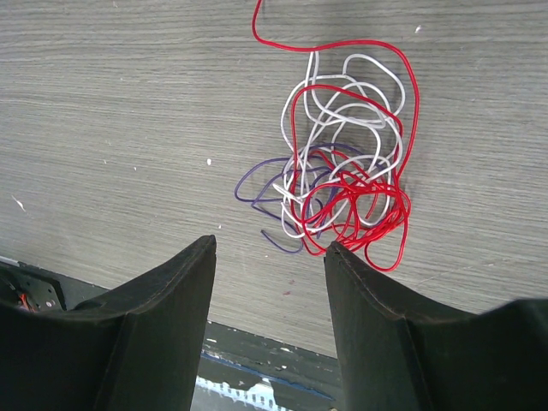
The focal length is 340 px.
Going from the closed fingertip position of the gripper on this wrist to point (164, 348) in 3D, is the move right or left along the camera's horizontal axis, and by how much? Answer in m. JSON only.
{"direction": "left", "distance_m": 0.024}

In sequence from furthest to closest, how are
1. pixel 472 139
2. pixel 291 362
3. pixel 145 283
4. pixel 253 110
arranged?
pixel 291 362, pixel 253 110, pixel 472 139, pixel 145 283

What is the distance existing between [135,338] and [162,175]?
0.824ft

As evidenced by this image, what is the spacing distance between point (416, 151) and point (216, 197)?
0.534ft

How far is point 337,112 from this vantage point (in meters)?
0.223

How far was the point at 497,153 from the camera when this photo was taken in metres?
0.202

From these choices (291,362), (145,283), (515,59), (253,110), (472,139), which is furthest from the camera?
(291,362)

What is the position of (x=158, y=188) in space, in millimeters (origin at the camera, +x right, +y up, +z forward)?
(-107, 15, 308)

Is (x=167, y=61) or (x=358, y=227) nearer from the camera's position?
(x=358, y=227)

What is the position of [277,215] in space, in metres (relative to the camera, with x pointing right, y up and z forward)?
(0.002, -0.008, 0.277)

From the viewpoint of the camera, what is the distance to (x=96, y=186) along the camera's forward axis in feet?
1.098

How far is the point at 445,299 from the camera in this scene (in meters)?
0.259

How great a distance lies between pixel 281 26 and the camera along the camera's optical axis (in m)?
0.211

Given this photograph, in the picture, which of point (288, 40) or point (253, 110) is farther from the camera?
point (253, 110)

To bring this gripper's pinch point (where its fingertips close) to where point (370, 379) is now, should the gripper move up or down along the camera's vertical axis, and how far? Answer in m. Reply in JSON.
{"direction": "down", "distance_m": 0.023}

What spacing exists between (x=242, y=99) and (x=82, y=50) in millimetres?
144

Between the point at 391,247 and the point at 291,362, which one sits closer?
the point at 391,247

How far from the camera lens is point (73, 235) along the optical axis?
0.386 meters

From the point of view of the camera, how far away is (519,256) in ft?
0.738

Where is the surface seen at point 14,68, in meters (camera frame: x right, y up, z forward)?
(-0.237, 0.124, 0.301)

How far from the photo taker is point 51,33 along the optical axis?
0.271 meters

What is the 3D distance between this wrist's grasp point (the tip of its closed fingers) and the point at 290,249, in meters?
0.141

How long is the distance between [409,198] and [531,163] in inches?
2.81

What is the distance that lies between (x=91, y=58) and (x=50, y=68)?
0.050m

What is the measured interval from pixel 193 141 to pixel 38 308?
1.301 ft

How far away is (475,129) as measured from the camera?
0.200m

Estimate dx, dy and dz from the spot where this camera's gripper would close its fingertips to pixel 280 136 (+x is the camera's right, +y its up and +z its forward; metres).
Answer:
(0.007, 0.068, 0.095)
